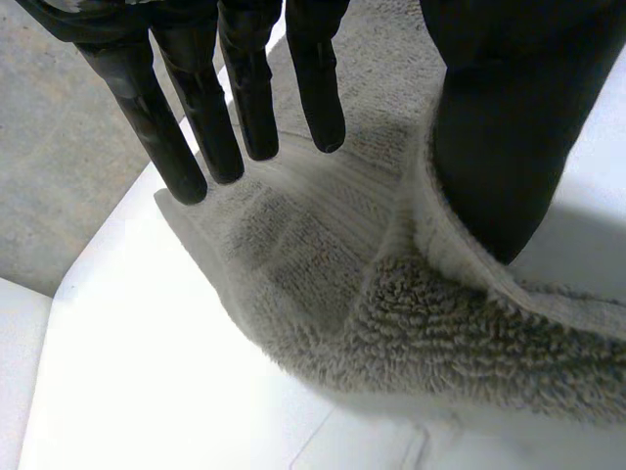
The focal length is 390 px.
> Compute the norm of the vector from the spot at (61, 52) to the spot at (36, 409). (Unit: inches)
16.6
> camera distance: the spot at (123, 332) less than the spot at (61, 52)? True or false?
true
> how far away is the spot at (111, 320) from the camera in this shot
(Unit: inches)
14.9
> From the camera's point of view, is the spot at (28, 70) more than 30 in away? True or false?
false
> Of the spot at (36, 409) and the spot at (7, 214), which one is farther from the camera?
spot at (7, 214)
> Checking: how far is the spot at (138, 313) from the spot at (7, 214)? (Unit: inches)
12.6
